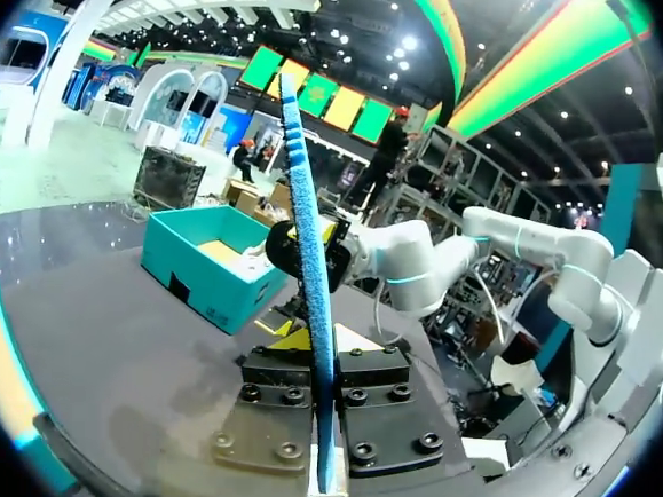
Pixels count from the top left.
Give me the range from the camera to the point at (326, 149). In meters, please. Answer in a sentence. The point at (326, 149) sits 5.881 m from the camera.
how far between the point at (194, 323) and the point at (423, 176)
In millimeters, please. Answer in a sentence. As the crow flies, the point at (194, 323) to the point at (423, 176) is 2453 mm.
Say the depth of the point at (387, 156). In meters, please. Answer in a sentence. Looking through the camera, the point at (387, 156) is about 3.141 m away.
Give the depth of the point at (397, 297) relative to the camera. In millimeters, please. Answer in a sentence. Along the camera's viewing axis, the point at (397, 297) is 441 mm out.
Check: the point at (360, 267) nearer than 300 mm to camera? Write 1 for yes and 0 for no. 0
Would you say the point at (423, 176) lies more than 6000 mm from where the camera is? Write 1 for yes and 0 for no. 0
